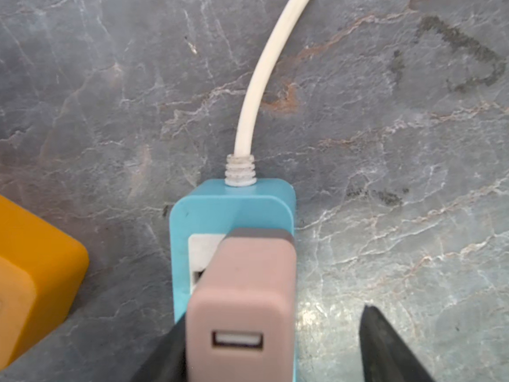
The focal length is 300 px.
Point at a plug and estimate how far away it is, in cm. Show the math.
Pixel: (240, 312)
Edge pixels: (186, 327), (294, 330)
Size in the image = sqrt((294 - 186)^2 + (330 - 327)^2) = 108 px
Actual size: about 2.5 cm
Depth = focal length * actual size / size in the image = 300 * 2.5 / 108 = 6.9 cm
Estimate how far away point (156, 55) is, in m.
0.141
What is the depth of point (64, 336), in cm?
15.8
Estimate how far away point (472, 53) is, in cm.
13.1
